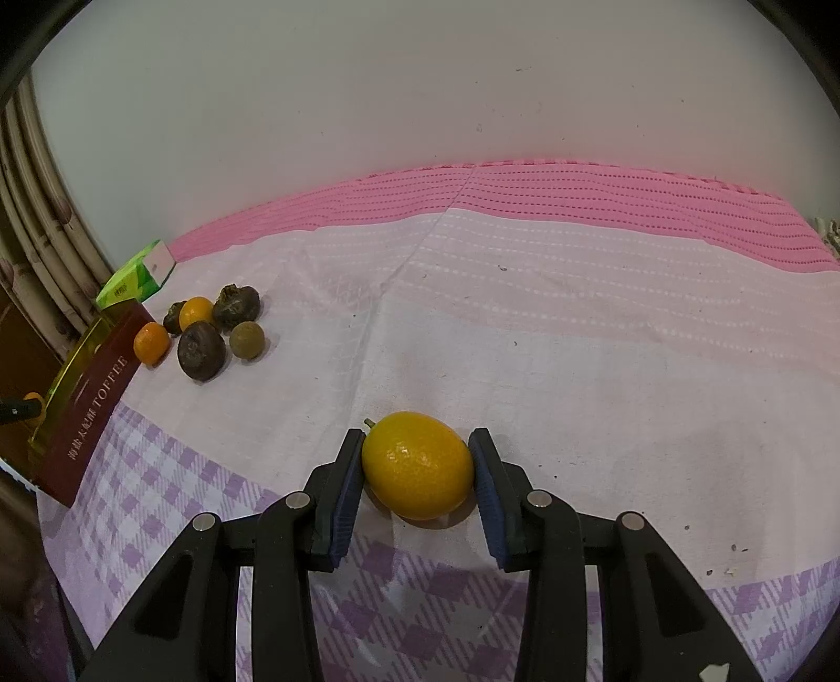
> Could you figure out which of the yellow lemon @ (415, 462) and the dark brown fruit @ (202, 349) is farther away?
The dark brown fruit
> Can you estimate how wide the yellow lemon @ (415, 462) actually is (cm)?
About 3.4 centimeters
